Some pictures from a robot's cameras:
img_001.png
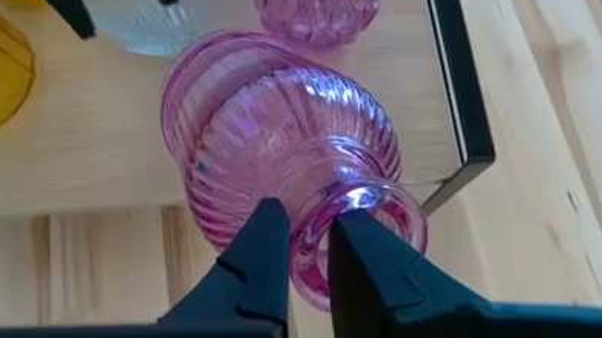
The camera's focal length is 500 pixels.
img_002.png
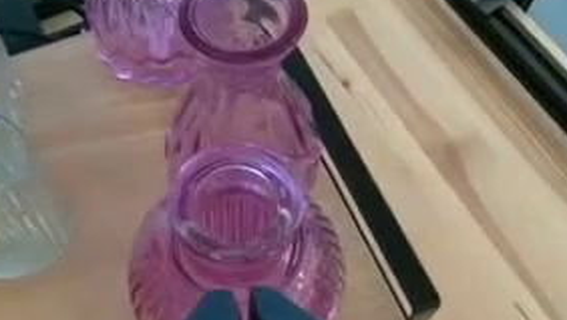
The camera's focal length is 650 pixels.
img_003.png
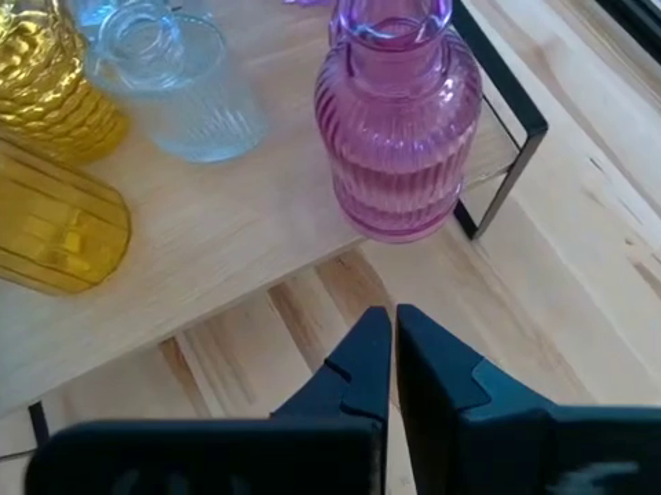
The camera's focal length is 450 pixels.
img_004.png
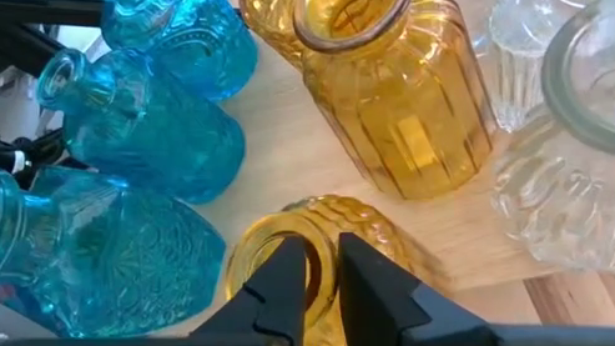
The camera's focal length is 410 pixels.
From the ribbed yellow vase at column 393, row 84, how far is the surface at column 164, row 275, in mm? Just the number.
129
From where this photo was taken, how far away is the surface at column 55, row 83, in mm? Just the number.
179
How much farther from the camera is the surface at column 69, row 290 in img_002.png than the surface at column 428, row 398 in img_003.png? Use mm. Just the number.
190
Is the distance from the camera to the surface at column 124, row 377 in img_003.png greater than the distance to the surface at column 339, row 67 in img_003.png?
yes
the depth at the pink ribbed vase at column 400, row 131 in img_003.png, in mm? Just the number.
154
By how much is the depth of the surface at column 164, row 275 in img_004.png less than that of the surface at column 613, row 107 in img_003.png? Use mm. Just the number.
208
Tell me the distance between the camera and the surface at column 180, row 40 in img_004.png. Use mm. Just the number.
217
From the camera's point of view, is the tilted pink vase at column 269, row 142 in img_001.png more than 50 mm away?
yes
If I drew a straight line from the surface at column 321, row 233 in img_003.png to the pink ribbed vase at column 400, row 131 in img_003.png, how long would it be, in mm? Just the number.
99
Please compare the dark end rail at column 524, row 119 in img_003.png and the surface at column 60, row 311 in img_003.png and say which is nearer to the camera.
dark end rail at column 524, row 119 in img_003.png
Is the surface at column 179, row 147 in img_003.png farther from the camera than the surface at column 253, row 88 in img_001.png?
yes
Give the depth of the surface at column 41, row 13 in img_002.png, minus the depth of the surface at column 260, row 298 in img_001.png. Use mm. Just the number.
440
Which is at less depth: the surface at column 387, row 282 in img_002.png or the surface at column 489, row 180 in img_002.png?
surface at column 387, row 282 in img_002.png
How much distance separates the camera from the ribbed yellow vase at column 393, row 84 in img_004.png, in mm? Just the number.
130
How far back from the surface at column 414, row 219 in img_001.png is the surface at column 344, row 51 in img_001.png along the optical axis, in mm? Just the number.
143
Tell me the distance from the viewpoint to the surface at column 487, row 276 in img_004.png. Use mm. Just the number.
179
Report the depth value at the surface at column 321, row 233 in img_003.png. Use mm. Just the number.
242
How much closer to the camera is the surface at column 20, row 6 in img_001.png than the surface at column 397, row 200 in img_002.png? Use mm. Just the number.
203
